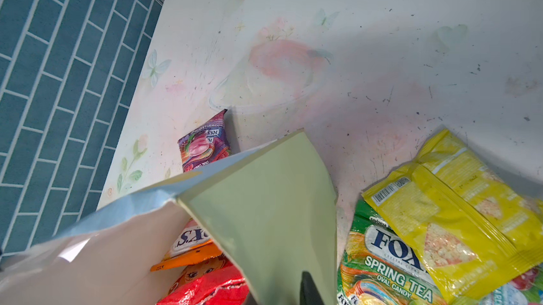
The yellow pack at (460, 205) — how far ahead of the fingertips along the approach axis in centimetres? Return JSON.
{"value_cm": 11.9}

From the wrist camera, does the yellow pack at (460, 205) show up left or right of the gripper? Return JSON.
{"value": "right"}

